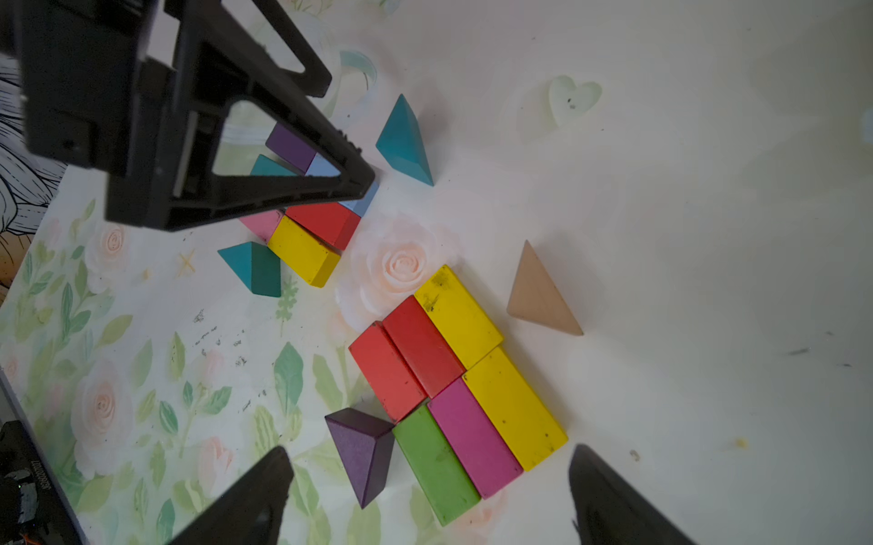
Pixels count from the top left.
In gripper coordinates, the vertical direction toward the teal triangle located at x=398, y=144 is up.
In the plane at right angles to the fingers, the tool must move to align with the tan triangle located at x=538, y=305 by 0.061 m to the right and 0.000 m up.
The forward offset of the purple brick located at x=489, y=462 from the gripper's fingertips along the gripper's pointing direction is 0.056 m.
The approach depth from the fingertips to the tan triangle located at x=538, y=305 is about 0.089 m.
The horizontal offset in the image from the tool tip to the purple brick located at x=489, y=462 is 0.035 m to the right.
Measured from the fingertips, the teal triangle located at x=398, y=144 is 0.183 m away.
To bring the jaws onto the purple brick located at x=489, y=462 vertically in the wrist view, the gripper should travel 0.081 m down.
